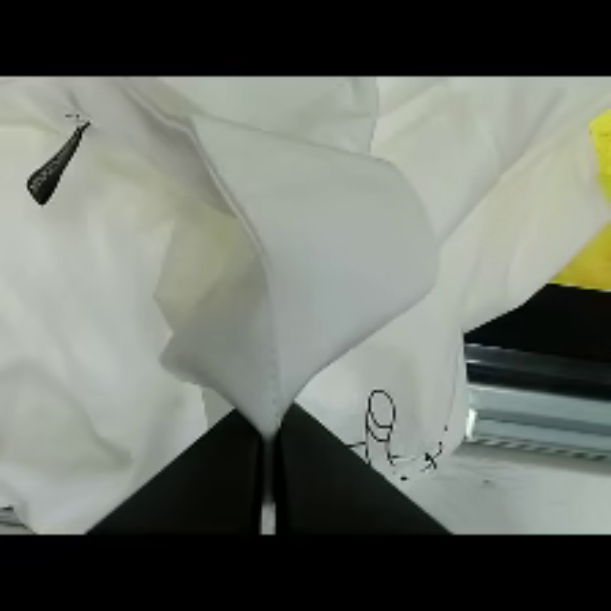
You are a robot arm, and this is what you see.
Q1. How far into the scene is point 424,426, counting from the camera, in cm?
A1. 32.0

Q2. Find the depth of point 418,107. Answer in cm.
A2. 28.5

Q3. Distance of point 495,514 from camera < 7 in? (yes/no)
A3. no

